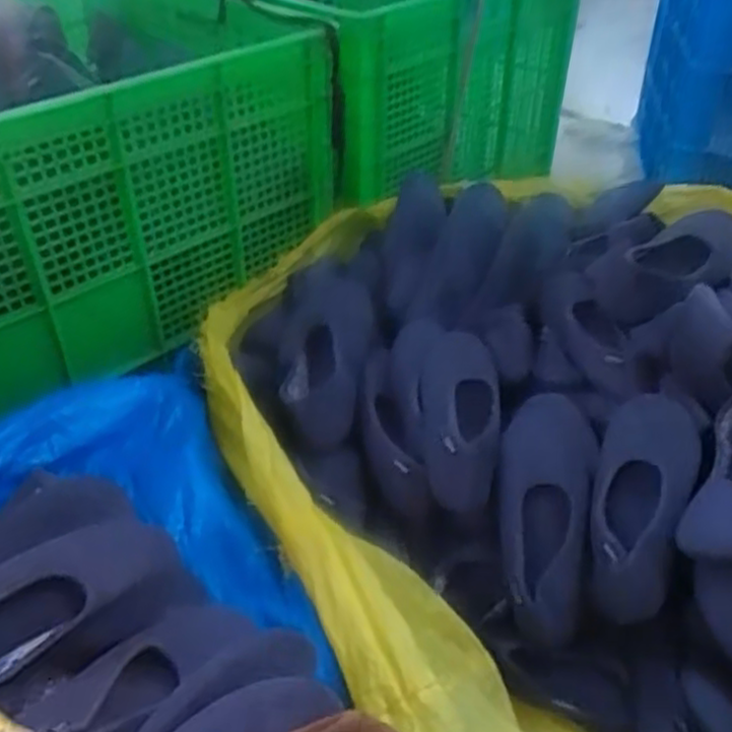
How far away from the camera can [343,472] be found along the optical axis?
976mm

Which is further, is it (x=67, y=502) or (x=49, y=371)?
(x=49, y=371)

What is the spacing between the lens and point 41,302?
96.6 cm

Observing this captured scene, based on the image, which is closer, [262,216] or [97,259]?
[97,259]

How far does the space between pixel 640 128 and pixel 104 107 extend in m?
1.570

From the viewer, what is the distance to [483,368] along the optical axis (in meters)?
0.956

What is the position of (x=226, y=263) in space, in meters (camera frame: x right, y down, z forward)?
(-0.209, -0.154, 1.159)

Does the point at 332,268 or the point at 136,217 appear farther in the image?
the point at 332,268

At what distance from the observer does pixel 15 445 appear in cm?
81.4

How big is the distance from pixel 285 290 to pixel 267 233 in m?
0.106

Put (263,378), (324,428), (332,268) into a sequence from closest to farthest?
(324,428), (263,378), (332,268)

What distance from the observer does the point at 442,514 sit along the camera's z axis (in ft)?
2.892

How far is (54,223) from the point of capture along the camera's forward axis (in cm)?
93.9

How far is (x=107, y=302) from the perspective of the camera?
1.039 meters

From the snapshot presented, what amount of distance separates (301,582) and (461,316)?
0.466m

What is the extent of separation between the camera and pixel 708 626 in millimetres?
838

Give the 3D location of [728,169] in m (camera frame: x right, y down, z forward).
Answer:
(0.779, -0.423, 1.667)

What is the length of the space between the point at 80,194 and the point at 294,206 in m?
0.360

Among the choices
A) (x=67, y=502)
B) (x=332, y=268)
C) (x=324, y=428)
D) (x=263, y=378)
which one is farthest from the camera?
(x=332, y=268)

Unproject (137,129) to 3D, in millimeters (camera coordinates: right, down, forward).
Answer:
(-285, -294, 966)

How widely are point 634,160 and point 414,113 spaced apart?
976 mm

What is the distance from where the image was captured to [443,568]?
91.1cm

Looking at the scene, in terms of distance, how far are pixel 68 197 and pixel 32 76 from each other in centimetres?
15.7
